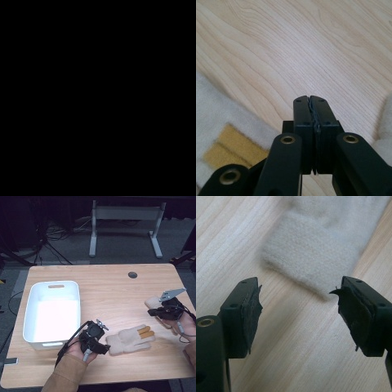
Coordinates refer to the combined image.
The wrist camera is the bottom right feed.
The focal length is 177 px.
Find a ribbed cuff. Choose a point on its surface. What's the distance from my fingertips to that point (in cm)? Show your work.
Where the fingertips would meet: at (304, 304), depth: about 11.2 cm
Ribbed cuff: at (307, 257), depth: about 14.1 cm
Ahead = object depth - fingertip depth = 14.1 - 11.2 = 2.9 cm
Right of the fingertips: about 0.5 cm
Down from the fingertips: about -3.5 cm
Total distance = sqrt(ahead^2 + right^2 + down^2) = sqrt(2.9^2 + 0.5^2 + (-3.5)^2) = 4.6 cm
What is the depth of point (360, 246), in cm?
16.0
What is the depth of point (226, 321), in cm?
7.6
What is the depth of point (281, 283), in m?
0.150
